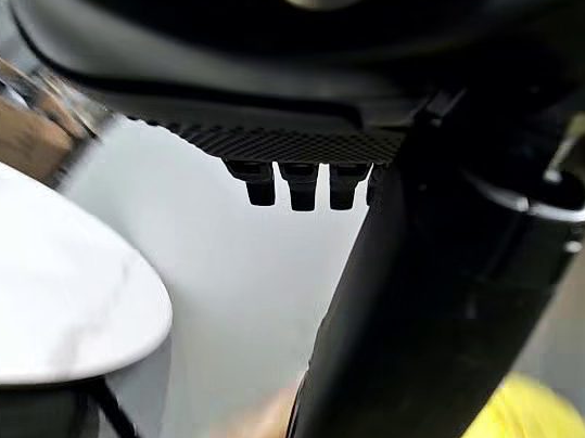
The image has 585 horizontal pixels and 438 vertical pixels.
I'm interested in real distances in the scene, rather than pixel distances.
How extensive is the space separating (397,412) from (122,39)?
0.08m

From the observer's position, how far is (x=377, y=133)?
6.4 cm

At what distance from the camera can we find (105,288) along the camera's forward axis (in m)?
0.68

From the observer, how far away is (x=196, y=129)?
7.2cm

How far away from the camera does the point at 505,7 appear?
39 mm

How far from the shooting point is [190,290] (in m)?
0.83

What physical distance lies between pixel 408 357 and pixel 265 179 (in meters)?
0.10

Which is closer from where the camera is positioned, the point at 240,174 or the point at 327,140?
the point at 327,140

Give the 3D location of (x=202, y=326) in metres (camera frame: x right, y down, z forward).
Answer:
(-0.213, 0.259, 0.791)

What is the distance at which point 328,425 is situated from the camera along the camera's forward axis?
7.8 centimetres

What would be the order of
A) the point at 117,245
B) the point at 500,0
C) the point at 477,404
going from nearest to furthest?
1. the point at 500,0
2. the point at 477,404
3. the point at 117,245

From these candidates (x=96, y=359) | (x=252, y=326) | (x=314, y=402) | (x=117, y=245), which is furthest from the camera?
(x=117, y=245)

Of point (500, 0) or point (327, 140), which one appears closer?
point (500, 0)

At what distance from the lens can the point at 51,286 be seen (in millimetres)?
587

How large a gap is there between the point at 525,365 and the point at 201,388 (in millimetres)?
675

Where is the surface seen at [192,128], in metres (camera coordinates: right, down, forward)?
(-0.020, -0.018, 0.073)

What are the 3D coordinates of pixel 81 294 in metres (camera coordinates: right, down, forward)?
(-0.370, 0.136, 0.618)

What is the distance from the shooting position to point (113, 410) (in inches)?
32.49

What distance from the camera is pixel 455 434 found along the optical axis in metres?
0.07

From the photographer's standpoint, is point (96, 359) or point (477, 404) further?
point (96, 359)

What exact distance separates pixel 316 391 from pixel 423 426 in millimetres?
26

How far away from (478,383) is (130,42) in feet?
0.26

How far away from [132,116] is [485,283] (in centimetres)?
7.0
